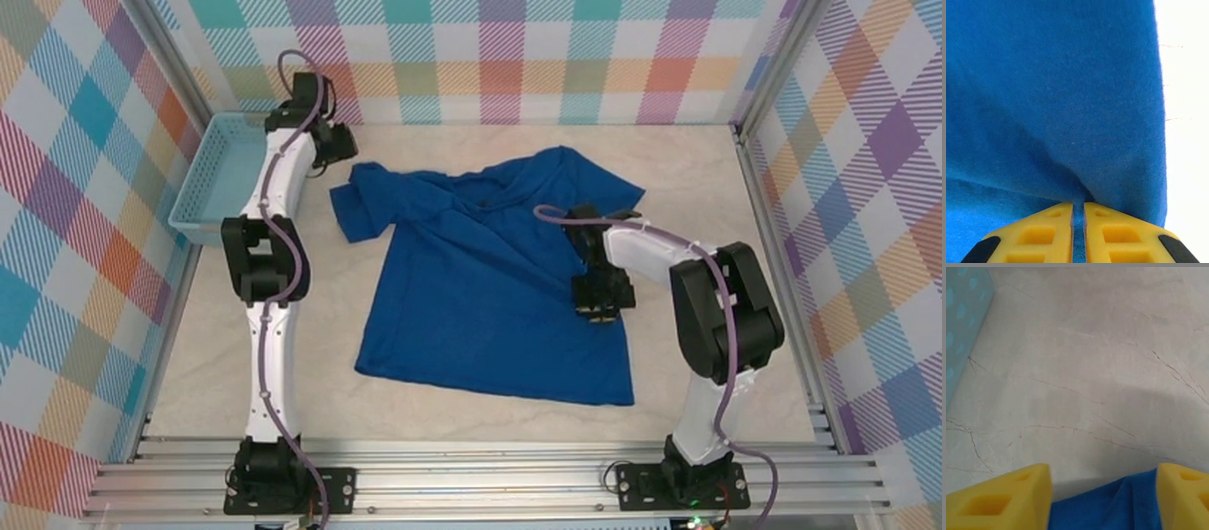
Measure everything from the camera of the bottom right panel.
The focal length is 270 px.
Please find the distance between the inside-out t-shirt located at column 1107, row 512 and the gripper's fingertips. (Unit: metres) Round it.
0.06 m.
